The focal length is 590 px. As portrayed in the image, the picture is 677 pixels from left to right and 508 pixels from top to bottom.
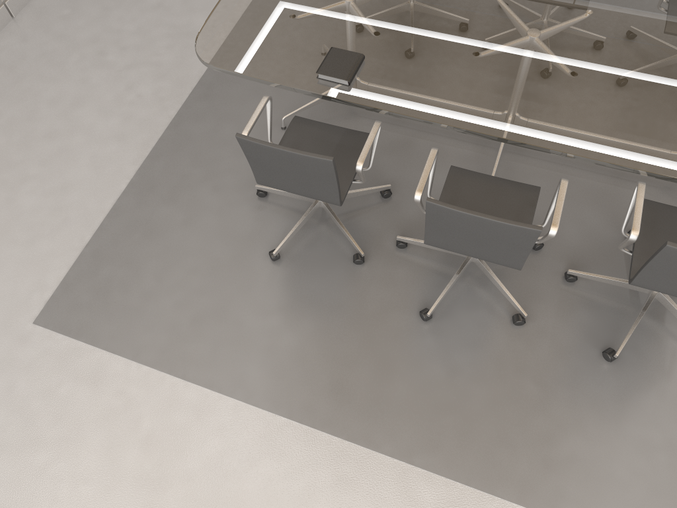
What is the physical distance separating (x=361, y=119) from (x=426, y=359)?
4.96 feet

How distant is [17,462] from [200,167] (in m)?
1.71

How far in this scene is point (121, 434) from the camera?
101 inches

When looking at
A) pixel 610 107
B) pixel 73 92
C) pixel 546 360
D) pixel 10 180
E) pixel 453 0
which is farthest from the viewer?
pixel 73 92

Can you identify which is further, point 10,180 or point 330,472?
point 10,180

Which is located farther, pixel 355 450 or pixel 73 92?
pixel 73 92

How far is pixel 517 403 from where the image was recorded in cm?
254

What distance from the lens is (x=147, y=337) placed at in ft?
9.18

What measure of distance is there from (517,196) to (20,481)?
246 cm

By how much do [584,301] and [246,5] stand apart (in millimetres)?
2178

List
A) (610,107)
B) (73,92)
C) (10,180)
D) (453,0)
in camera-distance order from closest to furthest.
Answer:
(610,107)
(453,0)
(10,180)
(73,92)

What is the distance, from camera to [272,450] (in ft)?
8.20

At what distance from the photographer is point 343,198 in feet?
8.63

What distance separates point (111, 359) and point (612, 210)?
260 cm

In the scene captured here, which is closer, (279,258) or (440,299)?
(440,299)

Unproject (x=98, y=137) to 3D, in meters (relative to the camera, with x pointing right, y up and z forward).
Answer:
(-1.43, 0.69, 3.49)

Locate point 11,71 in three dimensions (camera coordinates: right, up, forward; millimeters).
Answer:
(-2133, 1189, 3826)

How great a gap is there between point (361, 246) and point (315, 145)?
57cm

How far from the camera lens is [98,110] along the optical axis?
360 centimetres

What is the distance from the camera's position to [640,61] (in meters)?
2.56

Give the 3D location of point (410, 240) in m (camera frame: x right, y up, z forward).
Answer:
(0.35, 0.07, 2.90)

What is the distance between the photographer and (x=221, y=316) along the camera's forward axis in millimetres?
2833

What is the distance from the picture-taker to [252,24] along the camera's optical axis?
2.82 metres
